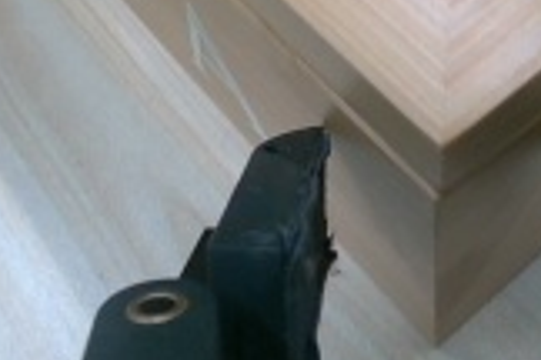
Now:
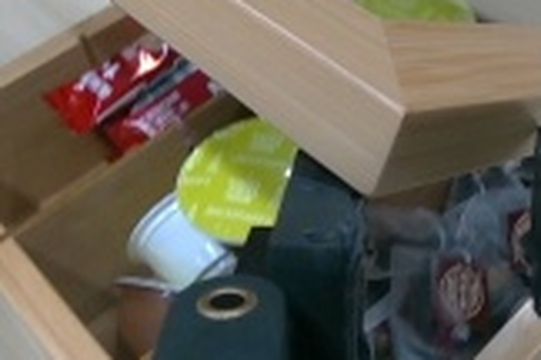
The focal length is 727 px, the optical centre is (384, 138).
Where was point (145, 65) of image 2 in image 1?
out of view
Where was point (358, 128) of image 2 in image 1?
moved
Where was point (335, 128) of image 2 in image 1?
moved
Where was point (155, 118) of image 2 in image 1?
out of view
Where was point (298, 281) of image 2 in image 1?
on the gripper
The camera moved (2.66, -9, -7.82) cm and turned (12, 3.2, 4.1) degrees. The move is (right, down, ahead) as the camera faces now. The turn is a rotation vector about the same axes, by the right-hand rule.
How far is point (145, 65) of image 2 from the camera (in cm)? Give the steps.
In image 1: out of view, so can't triangulate
Depth by eye ≈ 28.0 cm
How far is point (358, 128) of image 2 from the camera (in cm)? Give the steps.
In image 1: it moved, so can't triangulate
Depth by eye ≈ 8.5 cm
